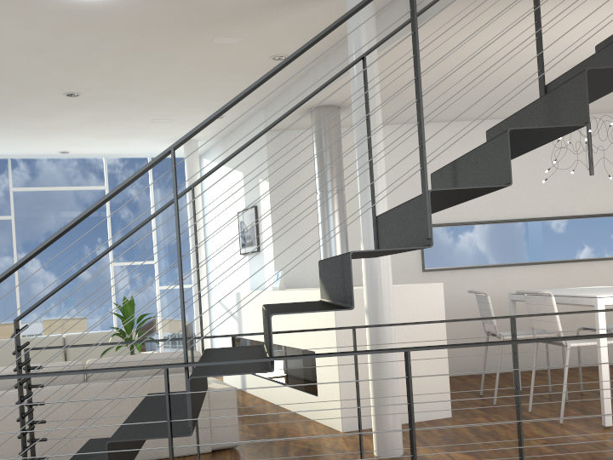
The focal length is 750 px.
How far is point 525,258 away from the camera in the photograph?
22.1 feet

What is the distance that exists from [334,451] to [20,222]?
211 inches

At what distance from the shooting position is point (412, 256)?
6.55 m

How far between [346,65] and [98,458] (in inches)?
122

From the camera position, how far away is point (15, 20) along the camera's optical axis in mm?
4082

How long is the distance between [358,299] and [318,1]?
1.71 metres

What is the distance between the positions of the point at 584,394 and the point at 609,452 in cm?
168

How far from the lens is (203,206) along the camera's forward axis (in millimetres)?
8726

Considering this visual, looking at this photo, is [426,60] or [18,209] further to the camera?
[18,209]

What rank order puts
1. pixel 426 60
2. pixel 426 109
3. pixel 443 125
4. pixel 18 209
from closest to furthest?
1. pixel 426 60
2. pixel 426 109
3. pixel 443 125
4. pixel 18 209

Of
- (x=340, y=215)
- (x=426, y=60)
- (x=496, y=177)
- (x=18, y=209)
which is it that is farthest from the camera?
(x=18, y=209)

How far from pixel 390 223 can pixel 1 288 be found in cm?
626

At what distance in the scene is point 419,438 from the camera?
4149mm

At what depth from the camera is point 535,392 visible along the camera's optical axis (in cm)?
544

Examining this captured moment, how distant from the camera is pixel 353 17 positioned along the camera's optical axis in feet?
12.8

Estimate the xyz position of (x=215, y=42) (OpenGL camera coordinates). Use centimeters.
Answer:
(-56, 115, -468)

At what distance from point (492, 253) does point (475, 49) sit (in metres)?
2.59

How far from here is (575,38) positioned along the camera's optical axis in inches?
175

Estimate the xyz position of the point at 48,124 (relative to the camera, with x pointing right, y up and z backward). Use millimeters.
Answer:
(-2256, 916, -6587)

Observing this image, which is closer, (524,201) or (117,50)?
(117,50)

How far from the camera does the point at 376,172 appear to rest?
3844 mm

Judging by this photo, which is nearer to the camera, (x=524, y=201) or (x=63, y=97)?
(x=63, y=97)

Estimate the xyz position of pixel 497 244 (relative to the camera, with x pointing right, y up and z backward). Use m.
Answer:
(1.68, -0.13, -6.71)
